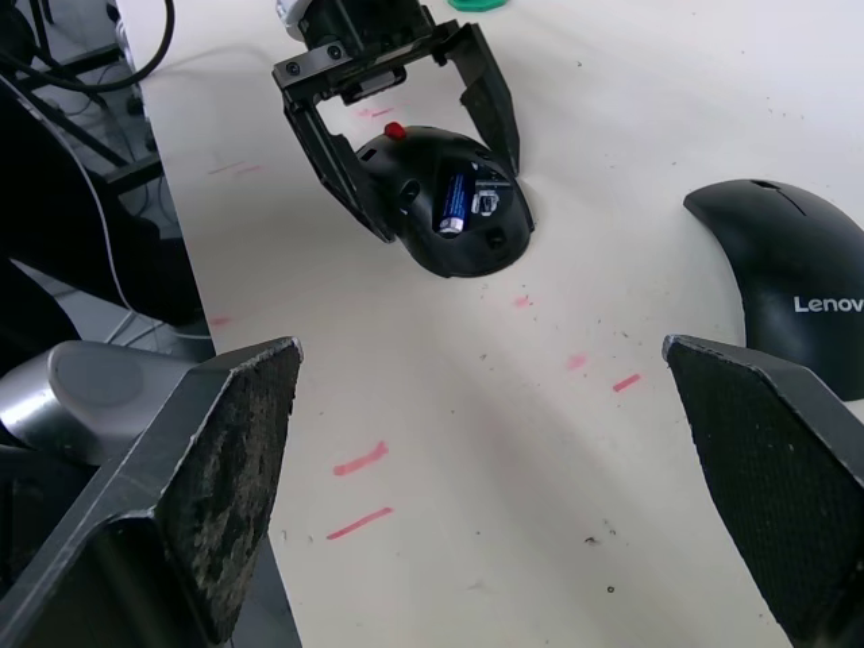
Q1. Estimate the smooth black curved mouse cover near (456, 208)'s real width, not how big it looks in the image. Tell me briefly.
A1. The smooth black curved mouse cover near (456, 208): about 62mm.

